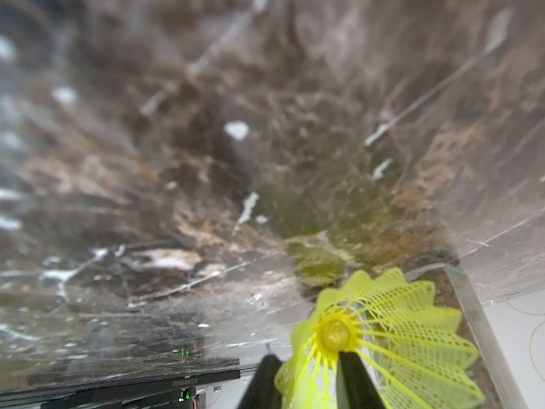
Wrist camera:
Camera-to-shuttlecock at (398, 340) range?
1. 96 millimeters
2. 48 millimeters
Answer: 1.
Check which of pixel (119, 292) and the tiny printed code at (193, 381) is farther from the camera.
1. pixel (119, 292)
2. the tiny printed code at (193, 381)
Answer: 2.
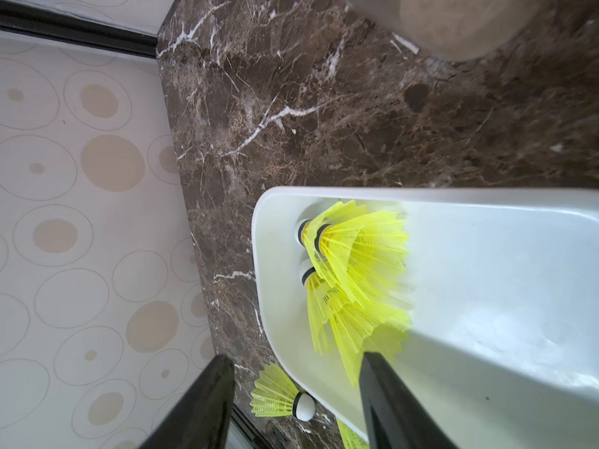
Camera-to-storage box at (522, 272) range?
1. 145 millimeters
2. 69 millimeters
Answer: 1.
Check which of pixel (18, 291) and the shuttlecocks at (359, 253) is farther from the camera.
1. the shuttlecocks at (359, 253)
2. pixel (18, 291)
Answer: 2.
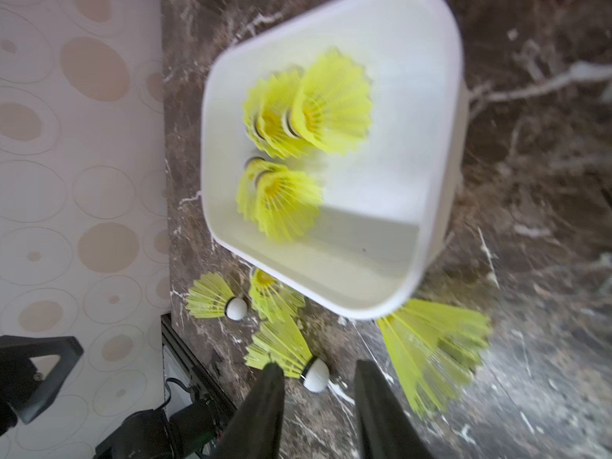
Camera-to-pixel (470, 257) range?
1. 158 millimeters
2. 107 millimeters
3. 73 millimeters
4. 49 millimeters
Answer: 1.
Check which of pixel (14, 177) and the white-tipped shuttlecock at (283, 350) is farther from the camera.
1. the white-tipped shuttlecock at (283, 350)
2. pixel (14, 177)
Answer: 2.
